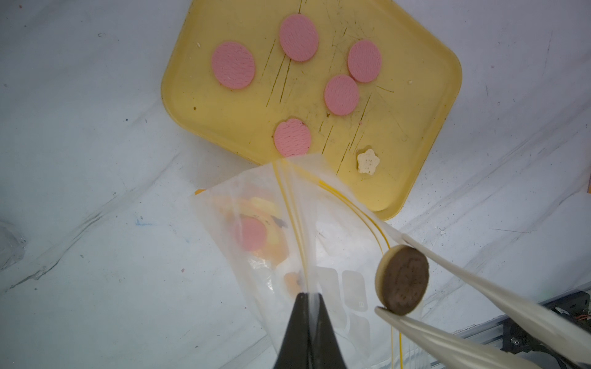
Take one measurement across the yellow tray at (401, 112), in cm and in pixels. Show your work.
Physical size ≈ 31.1 cm
Opposite edges: (185, 20), (438, 132)
Apparent size = √((438 - 185)² + (132 - 20)²) = 277 px
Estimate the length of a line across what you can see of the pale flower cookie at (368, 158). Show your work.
Physical size ≈ 2.8 cm
Opposite edges: (368, 149), (368, 173)
Apparent size = 173 - 149 = 24 px
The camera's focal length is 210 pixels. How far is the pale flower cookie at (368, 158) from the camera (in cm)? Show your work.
Depth = focal length × physical size / apparent size = 210 × 2.8 / 24 = 24.5 cm
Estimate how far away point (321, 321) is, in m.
0.075
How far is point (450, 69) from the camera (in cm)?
26.5
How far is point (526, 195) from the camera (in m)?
0.342
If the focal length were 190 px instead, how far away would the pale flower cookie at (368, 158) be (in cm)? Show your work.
Depth = focal length × physical size / apparent size = 190 × 2.8 / 24 = 22.2 cm
